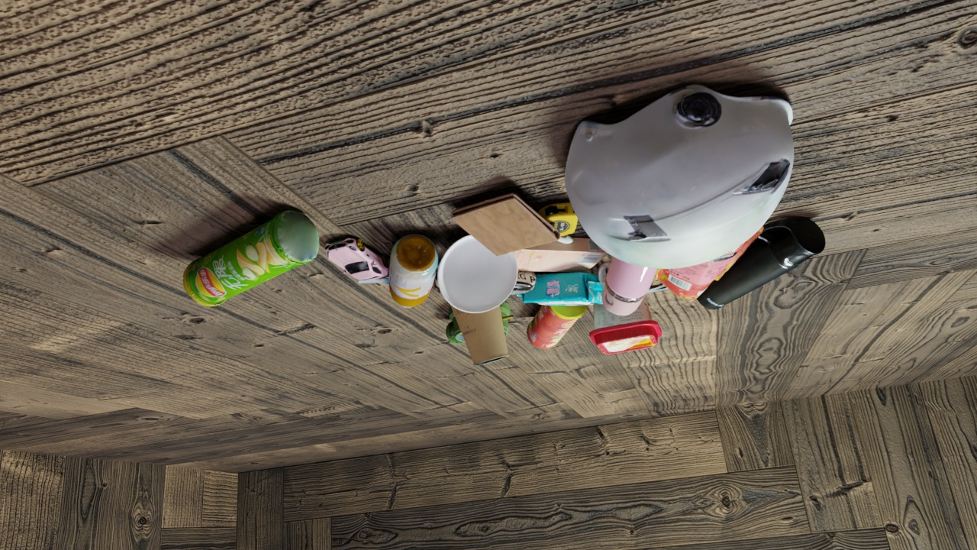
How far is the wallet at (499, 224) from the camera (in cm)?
92.0
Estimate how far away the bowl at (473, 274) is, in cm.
102.3
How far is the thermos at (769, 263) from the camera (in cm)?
114.7
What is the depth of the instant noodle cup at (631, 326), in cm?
121.8
